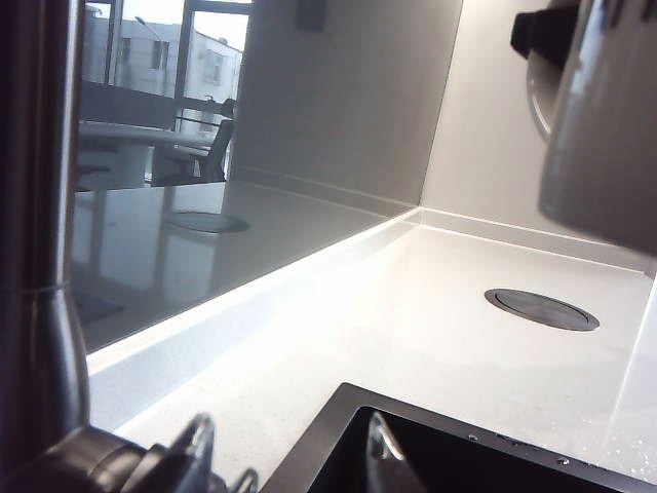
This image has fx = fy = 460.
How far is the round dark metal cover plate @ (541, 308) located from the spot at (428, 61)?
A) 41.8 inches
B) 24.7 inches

B

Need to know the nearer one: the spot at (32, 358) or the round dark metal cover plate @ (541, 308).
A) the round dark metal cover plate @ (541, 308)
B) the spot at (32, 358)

B

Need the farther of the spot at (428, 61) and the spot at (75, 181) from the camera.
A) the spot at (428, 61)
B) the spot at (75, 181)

A

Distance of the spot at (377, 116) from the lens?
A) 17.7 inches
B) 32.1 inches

B

